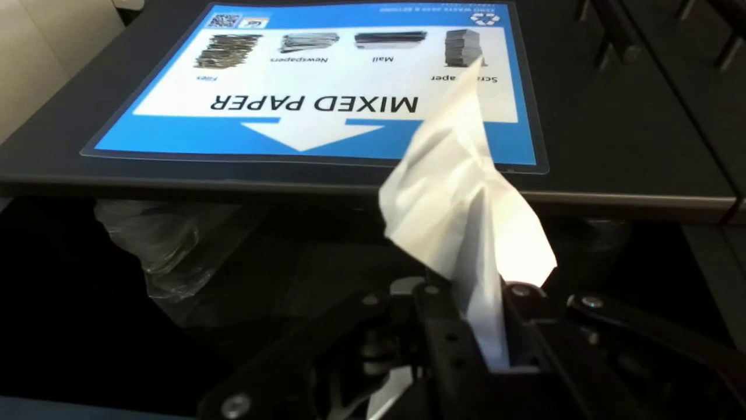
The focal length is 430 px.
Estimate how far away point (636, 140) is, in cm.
25.2
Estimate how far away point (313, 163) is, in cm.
25.9
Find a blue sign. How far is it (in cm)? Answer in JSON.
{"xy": [299, 83], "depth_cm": 31.8}
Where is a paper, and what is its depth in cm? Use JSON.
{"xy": [462, 220], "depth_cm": 14.9}
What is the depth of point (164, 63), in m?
0.355
